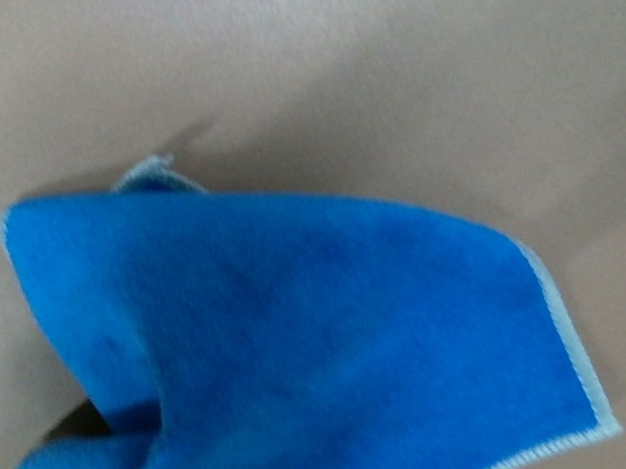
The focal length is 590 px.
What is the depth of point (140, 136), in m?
0.194
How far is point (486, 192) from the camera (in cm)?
20.3
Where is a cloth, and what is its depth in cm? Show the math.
Pixel: (293, 399)
Edges: (102, 416), (605, 395)
Span in the image = sqrt((605 - 102)^2 + (416 - 395)^2) = 503 px
Physical span ≈ 18.8 cm
Distance from the camera = focal length * physical span / span in the image = 590 * 18.8 / 503 = 22.1 cm
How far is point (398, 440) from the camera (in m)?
0.231
